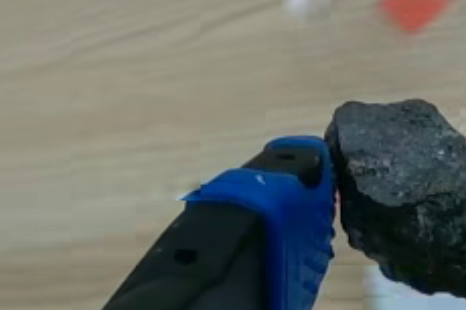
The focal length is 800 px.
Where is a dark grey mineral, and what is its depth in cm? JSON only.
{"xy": [408, 173], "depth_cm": 12.0}
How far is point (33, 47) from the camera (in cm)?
31.9
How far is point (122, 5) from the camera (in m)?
0.317
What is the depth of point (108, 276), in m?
0.283
